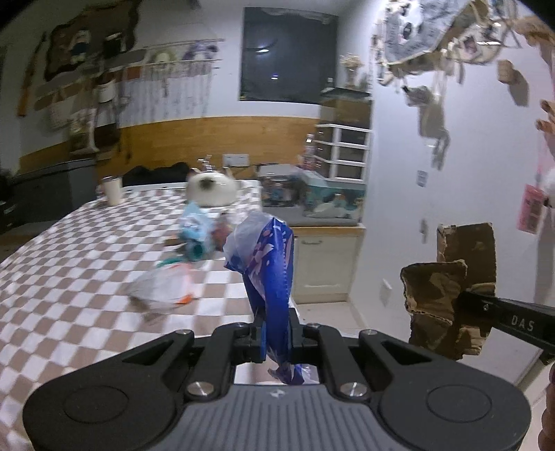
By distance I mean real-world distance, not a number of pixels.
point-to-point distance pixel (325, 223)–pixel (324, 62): 1.25 metres
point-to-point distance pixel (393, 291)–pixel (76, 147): 2.22 metres
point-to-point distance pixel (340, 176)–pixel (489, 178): 0.82 metres
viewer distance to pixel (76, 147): 1.37 metres
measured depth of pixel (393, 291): 1.05 metres
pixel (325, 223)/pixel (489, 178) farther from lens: pixel (325, 223)
